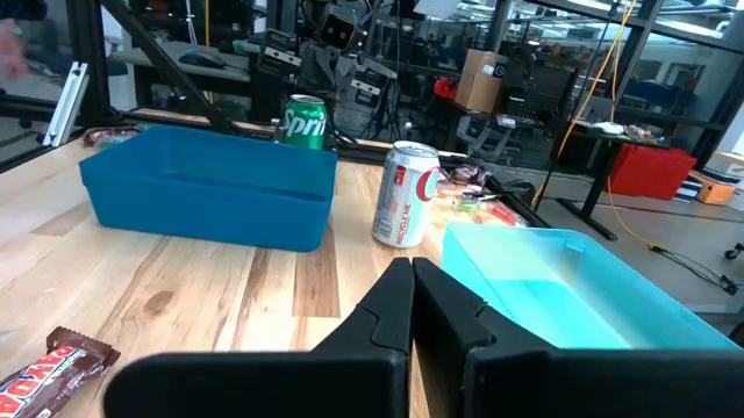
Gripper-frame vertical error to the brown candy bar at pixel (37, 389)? 11.2 cm down
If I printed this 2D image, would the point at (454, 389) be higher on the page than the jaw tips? No
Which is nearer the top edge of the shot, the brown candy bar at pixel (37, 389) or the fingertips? The fingertips
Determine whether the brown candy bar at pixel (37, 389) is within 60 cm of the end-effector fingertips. Yes
